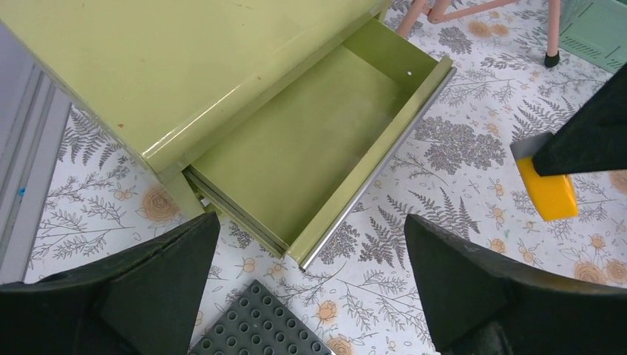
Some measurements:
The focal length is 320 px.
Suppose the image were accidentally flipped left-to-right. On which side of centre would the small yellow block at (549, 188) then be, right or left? Left.
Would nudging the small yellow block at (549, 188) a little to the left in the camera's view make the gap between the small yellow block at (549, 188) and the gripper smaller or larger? Smaller.
